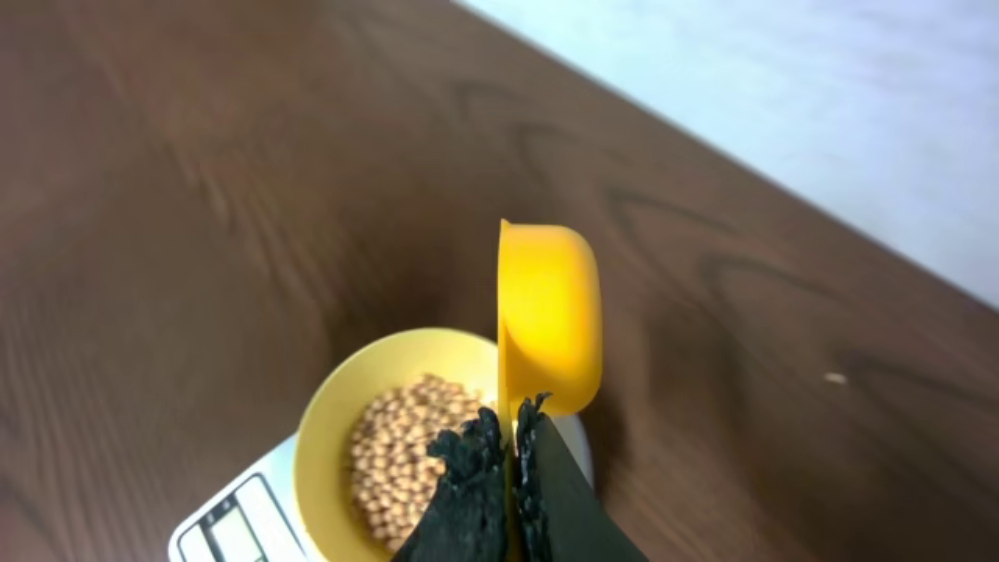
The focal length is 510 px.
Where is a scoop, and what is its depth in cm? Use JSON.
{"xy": [545, 319], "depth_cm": 13.6}
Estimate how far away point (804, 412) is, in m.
0.312
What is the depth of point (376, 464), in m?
0.255
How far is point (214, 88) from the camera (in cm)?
52.0
